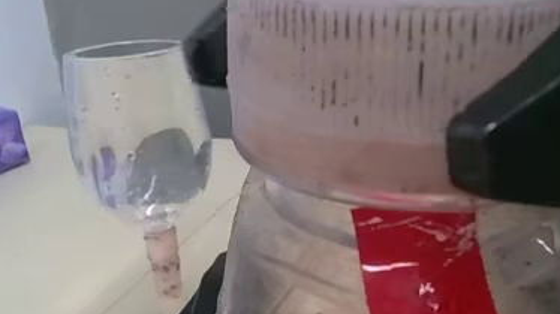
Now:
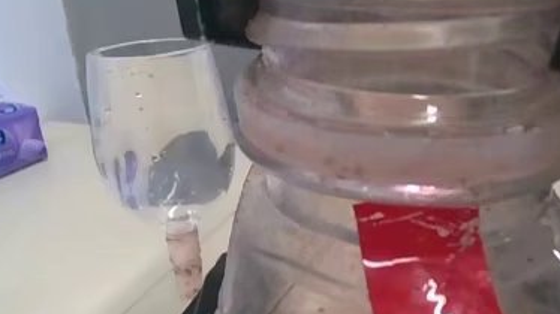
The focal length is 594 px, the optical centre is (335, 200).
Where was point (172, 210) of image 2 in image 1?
[150, 208]
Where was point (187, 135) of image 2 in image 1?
[163, 133]
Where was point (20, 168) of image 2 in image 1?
[2, 171]
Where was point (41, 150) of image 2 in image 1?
[23, 153]
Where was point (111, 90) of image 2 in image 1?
[87, 90]
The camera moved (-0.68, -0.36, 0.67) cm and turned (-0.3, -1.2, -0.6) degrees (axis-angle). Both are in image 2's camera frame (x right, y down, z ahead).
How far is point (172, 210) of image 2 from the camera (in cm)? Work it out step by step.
In image 1: (150, 208)
Lens distortion: small
With the camera's turn undone = (150, 208) rotated by (0.3, 1.2, 0.6) degrees = (164, 203)
Shift in x = 164 - 172 = -8 px, too small to triangulate
Depth by eye ~ 29.2 cm
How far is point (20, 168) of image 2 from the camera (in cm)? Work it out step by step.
In image 1: (2, 171)
Lens distortion: small
With the camera's turn undone = (2, 171) rotated by (0.3, 1.2, 0.6) degrees = (18, 165)
Shift in y = 165 - 168 = -3 px, too small to triangulate
Depth by eye ~ 61.2 cm
